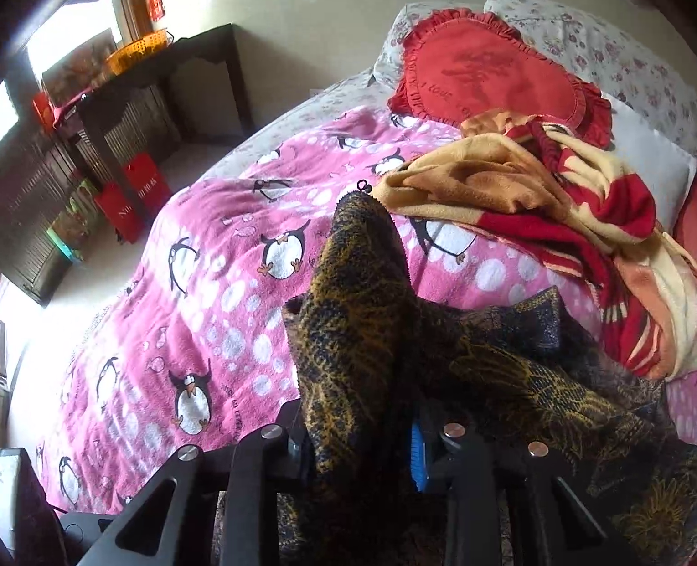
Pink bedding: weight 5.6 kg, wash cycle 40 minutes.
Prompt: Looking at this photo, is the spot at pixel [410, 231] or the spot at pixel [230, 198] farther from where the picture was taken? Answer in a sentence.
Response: The spot at pixel [230, 198] is further.

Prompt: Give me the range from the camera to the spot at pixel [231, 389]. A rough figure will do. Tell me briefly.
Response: Depth: 173 millimetres.

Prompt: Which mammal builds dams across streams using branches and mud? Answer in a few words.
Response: The beaver

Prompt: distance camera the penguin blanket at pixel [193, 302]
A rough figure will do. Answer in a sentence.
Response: I'd estimate 207 millimetres.

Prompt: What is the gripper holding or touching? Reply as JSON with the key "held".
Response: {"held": "dark cloth with a yellow pattern"}

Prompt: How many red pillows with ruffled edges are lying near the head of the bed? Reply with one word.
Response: One

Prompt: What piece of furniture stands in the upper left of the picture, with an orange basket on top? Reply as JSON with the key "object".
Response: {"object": "table"}

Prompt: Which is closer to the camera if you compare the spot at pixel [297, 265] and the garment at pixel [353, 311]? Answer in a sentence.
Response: The garment at pixel [353, 311] sits closer.

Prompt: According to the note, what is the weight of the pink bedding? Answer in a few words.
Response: 5.6 kg

